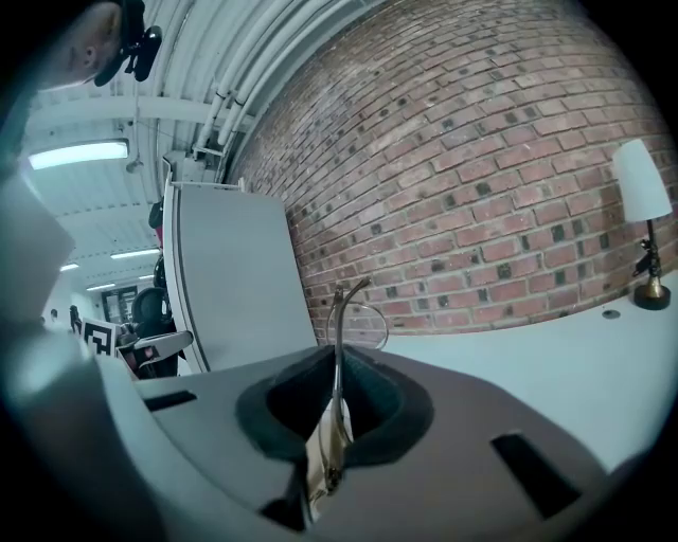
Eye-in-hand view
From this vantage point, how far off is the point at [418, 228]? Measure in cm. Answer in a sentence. The point at [418, 228] sits about 46 cm away.
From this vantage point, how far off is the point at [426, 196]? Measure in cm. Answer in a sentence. The point at [426, 196] sits about 43 cm away.
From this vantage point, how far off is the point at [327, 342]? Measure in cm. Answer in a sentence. The point at [327, 342] sits about 81 cm away.
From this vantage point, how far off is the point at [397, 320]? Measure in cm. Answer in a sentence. The point at [397, 320] sits about 55 cm away.
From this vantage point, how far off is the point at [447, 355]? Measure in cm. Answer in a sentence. The point at [447, 355] sits about 34 cm away.
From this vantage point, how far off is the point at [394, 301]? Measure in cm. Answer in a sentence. The point at [394, 301] sits about 55 cm away.
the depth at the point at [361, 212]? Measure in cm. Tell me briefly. Maybe 58 cm.
